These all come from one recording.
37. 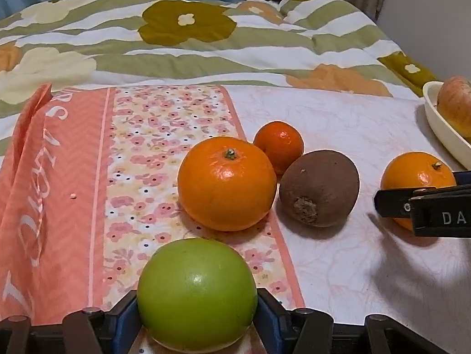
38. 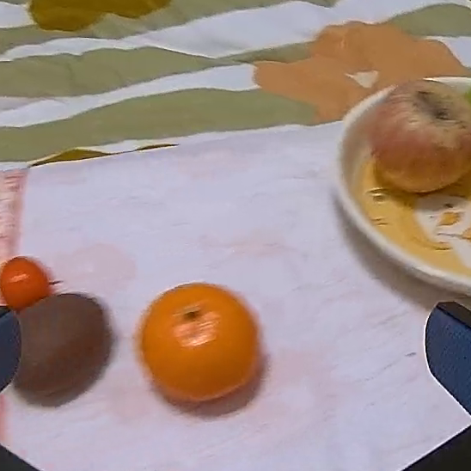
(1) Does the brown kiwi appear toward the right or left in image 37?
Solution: right
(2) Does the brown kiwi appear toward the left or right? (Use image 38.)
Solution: left
